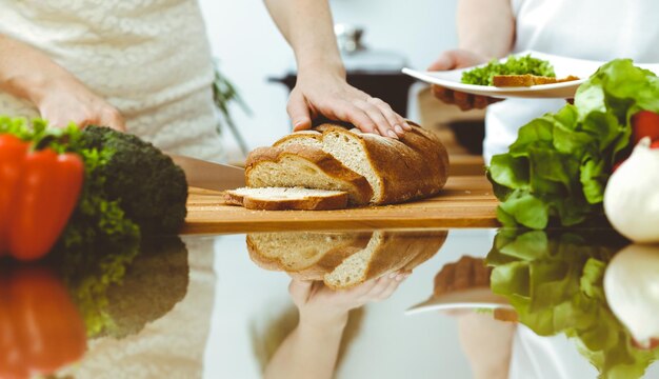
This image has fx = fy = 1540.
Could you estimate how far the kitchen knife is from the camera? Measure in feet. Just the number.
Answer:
6.1
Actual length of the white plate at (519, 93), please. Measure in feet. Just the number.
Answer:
0.8
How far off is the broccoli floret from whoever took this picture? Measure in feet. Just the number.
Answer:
4.7
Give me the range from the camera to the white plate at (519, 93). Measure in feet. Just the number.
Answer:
5.8
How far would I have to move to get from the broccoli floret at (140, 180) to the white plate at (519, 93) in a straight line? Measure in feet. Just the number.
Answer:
1.7
